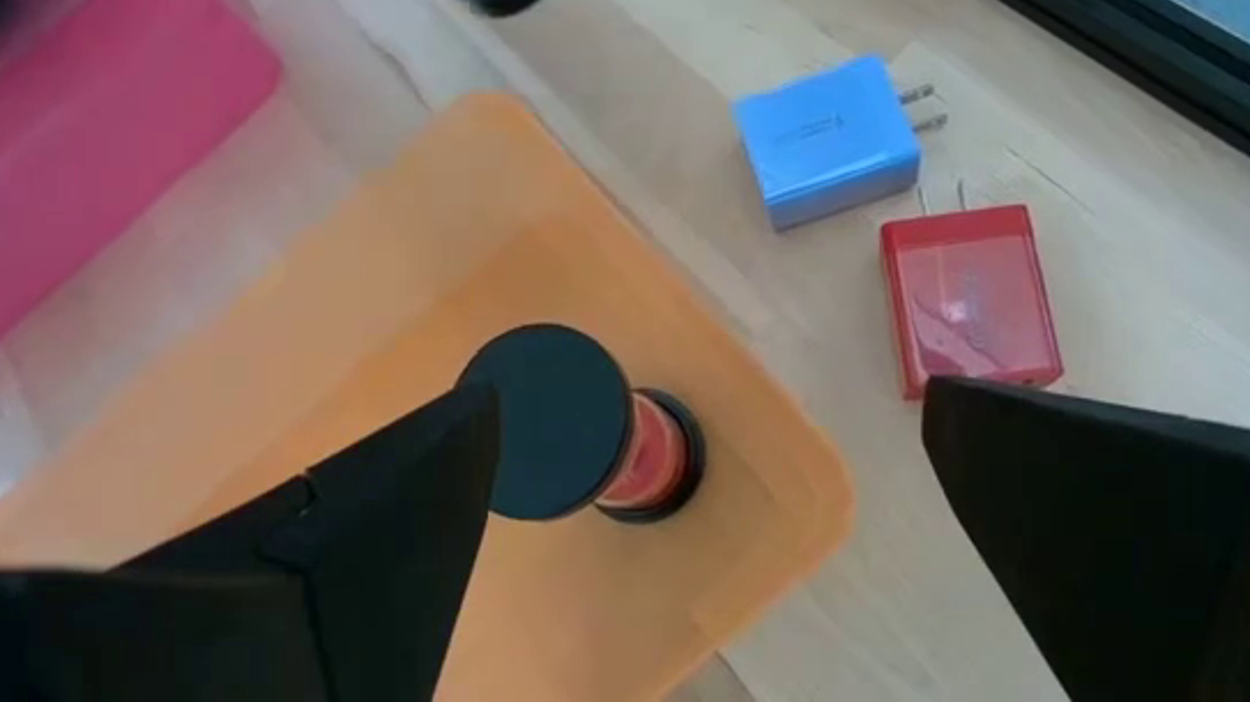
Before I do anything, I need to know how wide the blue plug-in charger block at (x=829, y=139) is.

5.4 centimetres

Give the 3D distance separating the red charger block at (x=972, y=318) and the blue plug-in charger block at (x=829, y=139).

7.7 centimetres

